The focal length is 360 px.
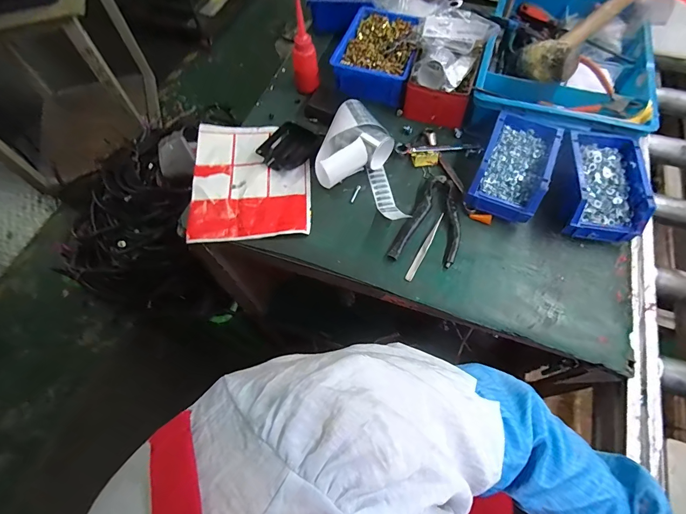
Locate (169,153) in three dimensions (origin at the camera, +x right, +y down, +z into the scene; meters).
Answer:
(-0.430, -0.256, 0.885)

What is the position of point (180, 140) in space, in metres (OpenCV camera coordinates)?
(-0.395, -0.285, 0.870)

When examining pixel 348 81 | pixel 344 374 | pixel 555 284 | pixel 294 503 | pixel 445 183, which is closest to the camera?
pixel 294 503

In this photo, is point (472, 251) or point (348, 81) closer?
point (472, 251)

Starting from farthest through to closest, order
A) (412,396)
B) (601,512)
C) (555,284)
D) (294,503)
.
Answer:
(555,284)
(601,512)
(412,396)
(294,503)

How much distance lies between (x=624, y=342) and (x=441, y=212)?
303mm

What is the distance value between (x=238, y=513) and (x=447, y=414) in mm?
127

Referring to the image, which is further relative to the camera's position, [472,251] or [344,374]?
[472,251]

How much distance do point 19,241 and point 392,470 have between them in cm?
202.0

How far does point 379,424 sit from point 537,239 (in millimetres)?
513

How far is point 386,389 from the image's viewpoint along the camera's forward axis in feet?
0.617

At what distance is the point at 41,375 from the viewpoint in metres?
1.333

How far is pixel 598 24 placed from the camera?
675mm

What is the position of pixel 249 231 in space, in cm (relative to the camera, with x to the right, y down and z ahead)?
(-14.9, -4.1, 57.0)

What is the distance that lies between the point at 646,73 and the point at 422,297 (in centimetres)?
56.9

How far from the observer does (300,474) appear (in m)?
0.141

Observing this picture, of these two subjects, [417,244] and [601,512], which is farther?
[417,244]

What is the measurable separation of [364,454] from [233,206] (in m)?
0.522

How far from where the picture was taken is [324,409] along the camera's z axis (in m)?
0.153

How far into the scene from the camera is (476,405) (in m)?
0.254

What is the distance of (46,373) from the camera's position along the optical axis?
1326mm

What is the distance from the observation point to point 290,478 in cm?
14.0

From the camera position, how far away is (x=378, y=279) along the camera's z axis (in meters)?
0.532
